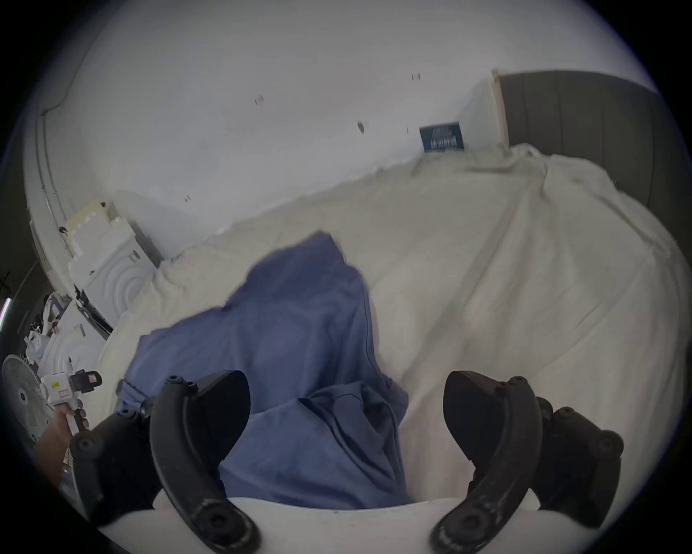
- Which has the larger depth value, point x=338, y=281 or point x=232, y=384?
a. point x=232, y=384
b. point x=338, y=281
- b
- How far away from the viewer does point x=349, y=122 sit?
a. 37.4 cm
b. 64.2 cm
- b
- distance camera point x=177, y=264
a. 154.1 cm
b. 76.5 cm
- b
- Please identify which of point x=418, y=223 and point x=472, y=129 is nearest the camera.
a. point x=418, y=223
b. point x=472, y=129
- a
